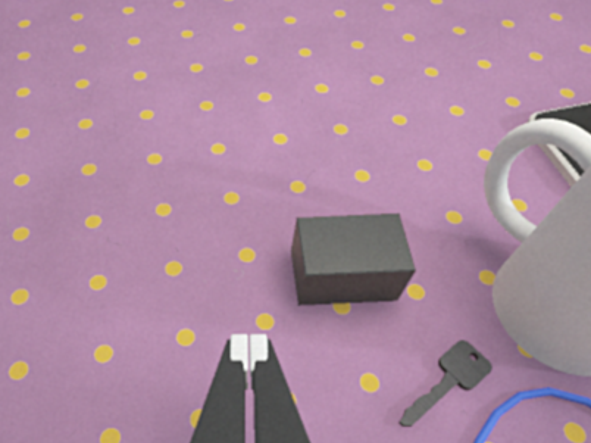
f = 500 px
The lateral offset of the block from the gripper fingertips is 46 mm to the right.
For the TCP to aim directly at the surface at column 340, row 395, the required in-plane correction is 42 mm to the right and 49 mm down.
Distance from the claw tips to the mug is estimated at 128 mm.
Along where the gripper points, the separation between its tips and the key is 32 mm.
